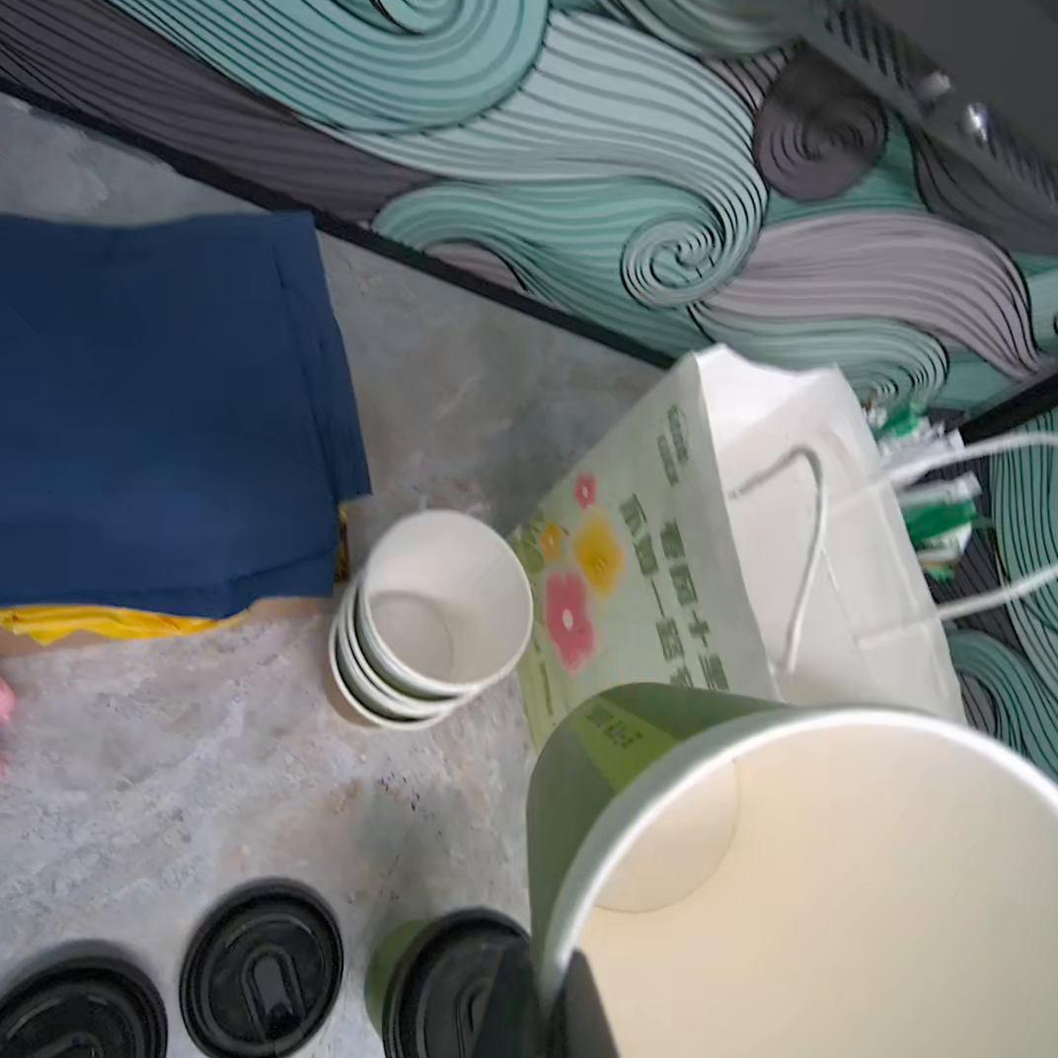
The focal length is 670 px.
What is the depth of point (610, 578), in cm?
40.4
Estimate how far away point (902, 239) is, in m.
0.626
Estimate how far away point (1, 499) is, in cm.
34.9
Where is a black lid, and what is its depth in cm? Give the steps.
Position in the image: (264, 952)
Opposite edges: (201, 929), (324, 1021)
Apparent span = √((324 - 201)² + (1021 - 929)²) = 154 px
True span ≈ 8.6 cm
Distance from the camera = focal length · true span / apparent span = 670 · 8.6 / 154 = 37.4 cm
